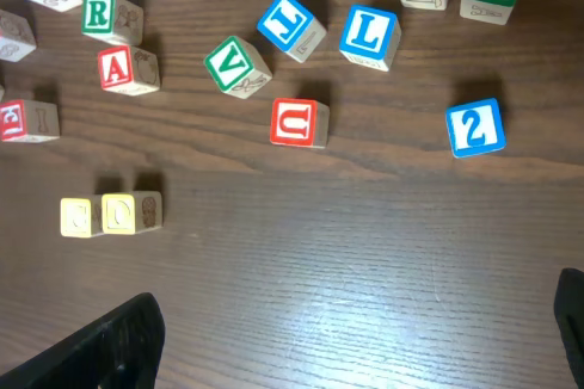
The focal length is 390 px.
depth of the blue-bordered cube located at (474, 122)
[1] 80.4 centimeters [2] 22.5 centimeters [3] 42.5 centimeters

2

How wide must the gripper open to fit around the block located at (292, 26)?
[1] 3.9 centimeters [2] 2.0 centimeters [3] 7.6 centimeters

1

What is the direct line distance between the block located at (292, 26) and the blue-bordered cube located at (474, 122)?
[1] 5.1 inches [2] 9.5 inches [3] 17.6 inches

1

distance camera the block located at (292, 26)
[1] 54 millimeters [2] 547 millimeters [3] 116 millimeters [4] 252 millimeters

4

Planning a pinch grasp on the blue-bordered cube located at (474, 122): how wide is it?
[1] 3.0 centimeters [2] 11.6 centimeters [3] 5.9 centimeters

1

